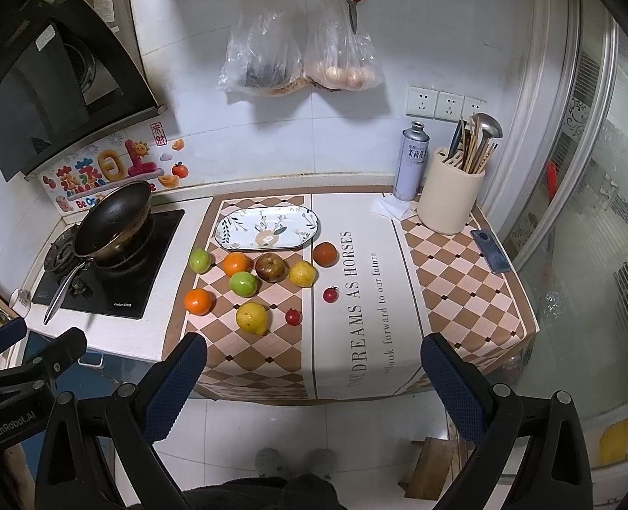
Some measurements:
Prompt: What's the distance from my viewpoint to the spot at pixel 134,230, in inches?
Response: It's 21.4 inches away.

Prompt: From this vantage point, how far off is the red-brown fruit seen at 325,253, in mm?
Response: Its depth is about 573 millimeters.

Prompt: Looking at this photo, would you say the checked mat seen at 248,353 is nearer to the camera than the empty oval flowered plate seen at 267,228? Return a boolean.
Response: True

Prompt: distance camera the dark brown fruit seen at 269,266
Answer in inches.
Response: It's roughly 21.3 inches from the lens.

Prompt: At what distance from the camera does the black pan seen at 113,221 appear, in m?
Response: Maybe 0.655 meters.

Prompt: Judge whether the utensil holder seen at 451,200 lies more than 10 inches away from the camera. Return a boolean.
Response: True

